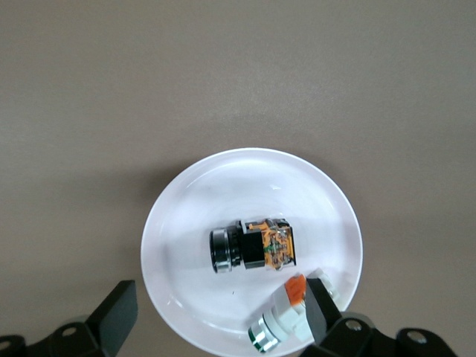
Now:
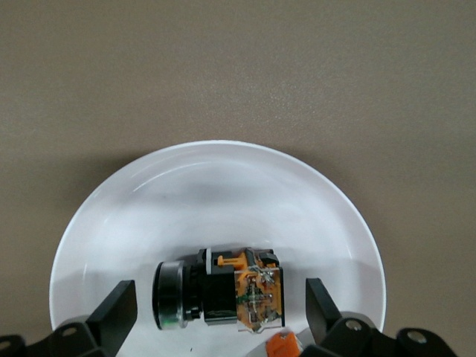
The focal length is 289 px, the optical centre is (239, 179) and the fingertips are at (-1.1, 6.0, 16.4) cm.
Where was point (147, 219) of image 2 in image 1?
[198, 203]
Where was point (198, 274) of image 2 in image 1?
[237, 235]
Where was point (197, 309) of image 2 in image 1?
[239, 258]
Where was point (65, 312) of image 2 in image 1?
[149, 270]
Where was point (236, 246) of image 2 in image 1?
[259, 218]
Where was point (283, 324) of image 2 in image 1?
[295, 264]
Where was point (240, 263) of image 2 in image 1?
[264, 227]
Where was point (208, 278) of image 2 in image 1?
[245, 236]
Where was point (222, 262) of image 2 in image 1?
[252, 227]
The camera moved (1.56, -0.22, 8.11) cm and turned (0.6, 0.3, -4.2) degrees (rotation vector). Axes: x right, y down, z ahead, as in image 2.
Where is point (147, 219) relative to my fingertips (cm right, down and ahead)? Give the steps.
In image 1: (198, 203)
Lens distortion: small
Without the rotation = (198, 203) rotated by (-0.6, -0.3, 4.2) degrees = (195, 203)
Parallax in x = 195 - 147 = 48 px
Pixels from centre = 195 - 239 = -44 px
Depth = (focal length × move right - pixels from centre × move ahead) / parallax = (289 × 1.56 - (-44) × 8.11) / 48 = (450.84 - (-356.84)) / 48 = 807.68 / 48 = 16.8 cm
Right of the camera = (x - centre x) × depth / focal length = (147 - 239) × 16.8 / 289 = -5.3 cm
Down from the camera = (y - centre y) × depth / focal length = (219 - 179) × 16.8 / 289 = 2.3 cm
Offset = (right, down, depth) - fingertips = (-5.3, 2.3, 16.8) - (-1.1, 6.0, 16.4) = (-4.2, -3.7, 0.4) cm
If I closed now, would that point be between the fingertips? no
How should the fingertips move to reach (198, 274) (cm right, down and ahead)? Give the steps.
In image 1: (237, 235)
Lens distortion: small
Without the rotation = (237, 235) rotated by (-0.6, -0.3, 4.2) degrees = (231, 238)
Parallax in y = 238 - 274 = -36 px
Pixels from centre = 238 - 179 = 59 px
Depth = (focal length × move down - pixels from centre × move ahead) / parallax = (289 × (-0.22) - 59 × 8.11) / (-36) = (-63.58 - 478.49) / (-36) = -542.07 / (-36) = 15.1 cm
Right of the camera = (x - centre x) × depth / focal length = (198 - 239) × 15.1 / 289 = -2.1 cm
Down from the camera = (y - centre y) × depth / focal length = (274 - 179) × 15.1 / 289 = 5.0 cm
Offset = (right, down, depth) - fingertips = (-2.1, 5.0, 15.1) - (-1.1, 6.0, 16.4) = (-1.0, -1.0, -1.3) cm
If I closed now, would that point be between the fingertips? maybe
